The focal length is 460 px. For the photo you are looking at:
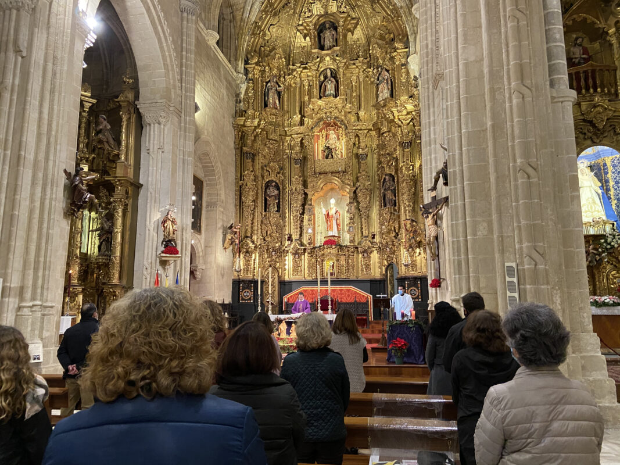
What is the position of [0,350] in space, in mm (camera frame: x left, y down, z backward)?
(1432, 548, -2141)

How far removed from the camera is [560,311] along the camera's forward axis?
604 cm

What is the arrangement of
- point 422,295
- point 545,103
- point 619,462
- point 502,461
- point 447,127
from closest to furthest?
point 502,461, point 619,462, point 545,103, point 447,127, point 422,295

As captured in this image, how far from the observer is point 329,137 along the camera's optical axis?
23.2 metres

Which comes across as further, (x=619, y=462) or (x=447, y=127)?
(x=447, y=127)

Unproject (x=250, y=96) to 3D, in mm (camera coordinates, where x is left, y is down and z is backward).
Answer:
(2904, -6677, -22641)

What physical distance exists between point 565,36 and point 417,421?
18729mm

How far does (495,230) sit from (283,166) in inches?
686

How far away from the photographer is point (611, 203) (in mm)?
16125

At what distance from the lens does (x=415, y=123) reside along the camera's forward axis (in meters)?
20.8

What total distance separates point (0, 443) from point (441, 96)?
10553mm

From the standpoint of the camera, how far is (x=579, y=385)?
205 centimetres

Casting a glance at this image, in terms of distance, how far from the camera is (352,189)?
22297 mm

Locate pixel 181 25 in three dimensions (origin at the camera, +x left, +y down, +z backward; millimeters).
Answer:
(4375, -7026, -15672)

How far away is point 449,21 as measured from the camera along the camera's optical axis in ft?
25.9

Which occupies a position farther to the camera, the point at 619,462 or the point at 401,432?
the point at 619,462

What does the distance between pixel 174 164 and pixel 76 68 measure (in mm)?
5255

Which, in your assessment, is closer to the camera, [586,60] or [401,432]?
[401,432]

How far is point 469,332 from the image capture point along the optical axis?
297 centimetres

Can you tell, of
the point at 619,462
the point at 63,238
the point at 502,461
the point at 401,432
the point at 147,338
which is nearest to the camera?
the point at 147,338

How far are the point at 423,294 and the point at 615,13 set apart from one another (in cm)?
1230

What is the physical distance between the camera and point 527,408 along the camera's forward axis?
1.98m

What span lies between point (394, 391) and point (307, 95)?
19.7 metres
